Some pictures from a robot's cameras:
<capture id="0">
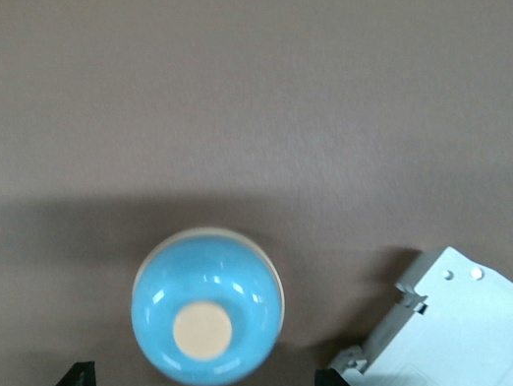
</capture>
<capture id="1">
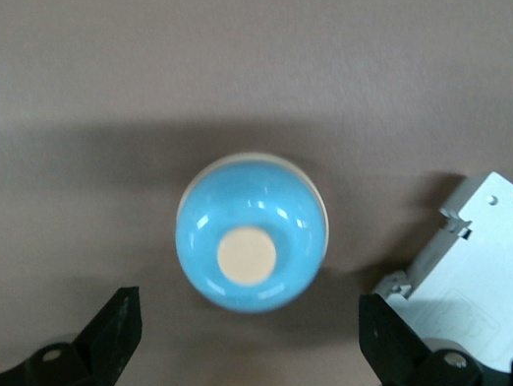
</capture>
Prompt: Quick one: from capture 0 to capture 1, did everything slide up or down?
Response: Up.

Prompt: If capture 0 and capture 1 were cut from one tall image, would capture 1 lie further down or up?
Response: Down.

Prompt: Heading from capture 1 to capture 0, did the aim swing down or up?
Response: Up.

